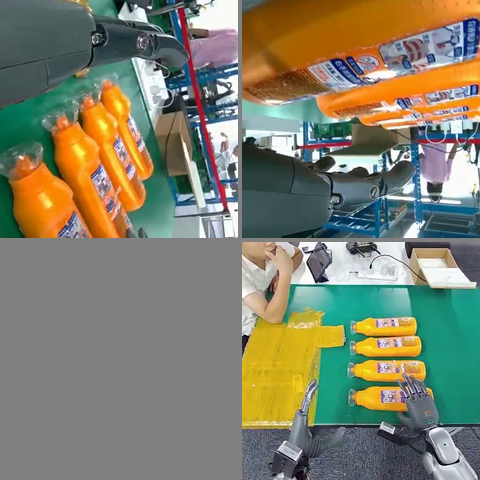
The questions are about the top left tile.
Q1. Seen from the camera, which is farther off, pixel <14, 207> or pixel <195, 36>?
A1. Farther: pixel <195, 36>

Q2. Based on this photo, what's the distance between pixel <14, 207> and pixel <195, 36> (m)?
A2. approx 2.55 m

Q3. closer to camera: pixel <99, 212> or pixel <224, 39>?
A3. That's pixel <99, 212>.

Q4. For my depth test, please say which of pixel <197, 46> and pixel <40, 166> is the farther object.
A4. Pixel <197, 46> is deeper.

Q5. Say how far pixel <99, 212> is from pixel <40, 166>. I need it in m.
A5. roughly 0.15 m

